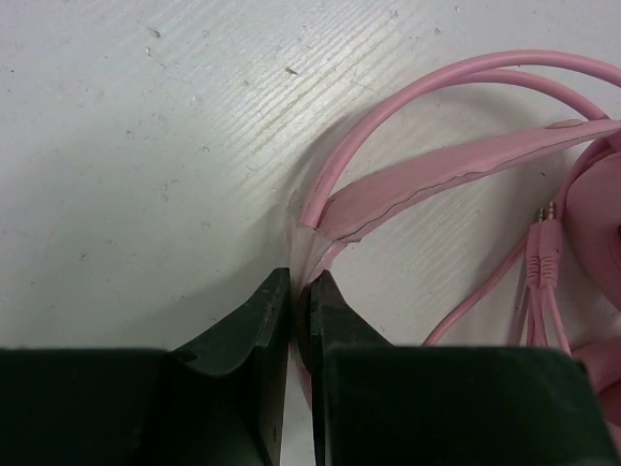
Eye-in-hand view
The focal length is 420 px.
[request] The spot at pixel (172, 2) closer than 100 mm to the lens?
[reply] no
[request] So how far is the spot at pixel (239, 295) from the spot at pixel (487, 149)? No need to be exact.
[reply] about 119 mm
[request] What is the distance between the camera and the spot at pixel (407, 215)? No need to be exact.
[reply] about 178 mm
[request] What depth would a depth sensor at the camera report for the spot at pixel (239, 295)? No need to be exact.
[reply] about 166 mm
